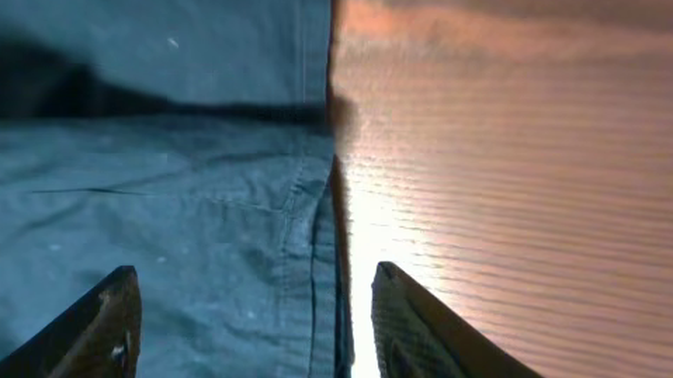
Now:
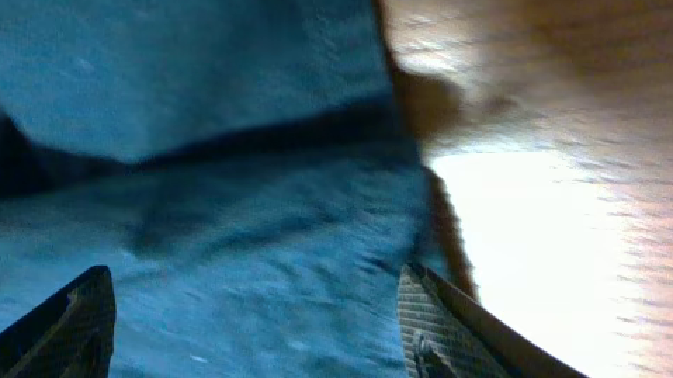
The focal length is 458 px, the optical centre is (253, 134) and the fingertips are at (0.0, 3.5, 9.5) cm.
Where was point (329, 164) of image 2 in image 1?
[288, 127]
